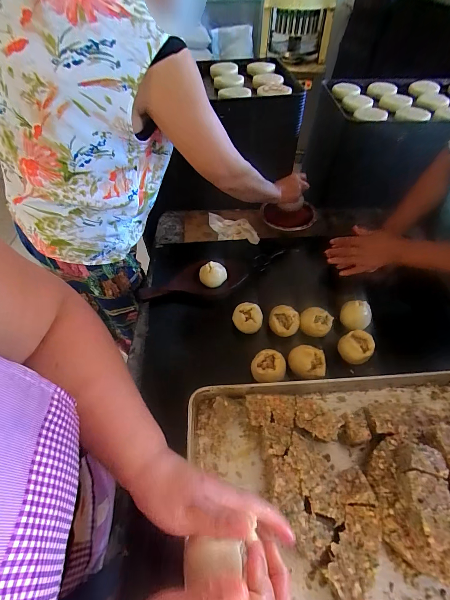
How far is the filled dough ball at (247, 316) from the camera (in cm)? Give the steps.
Opposite edges: (247, 302), (247, 334)
True size ≈ 8.0 cm
Size in pixels = 334 - 302 = 32 px
Focal length ≈ 290 px
Depth = focal length × true size / size in pixels = 290 × 8.0 / 32 = 72.5 cm
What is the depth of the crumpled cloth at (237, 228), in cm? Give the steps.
Opposite edges: (209, 225), (257, 234)
True size ≈ 16.6 cm
Size in pixels = √((257 - 209)² + (234 - 225)²) = 49 px
Depth = focal length × true size / size in pixels = 290 × 16.6 / 49 = 98.2 cm
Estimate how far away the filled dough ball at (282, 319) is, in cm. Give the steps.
Opposite edges: (283, 305), (283, 337)
True size ≈ 8.1 cm
Size in pixels = 337 - 305 = 32 px
Depth = focal length × true size / size in pixels = 290 × 8.1 / 32 = 73.4 cm
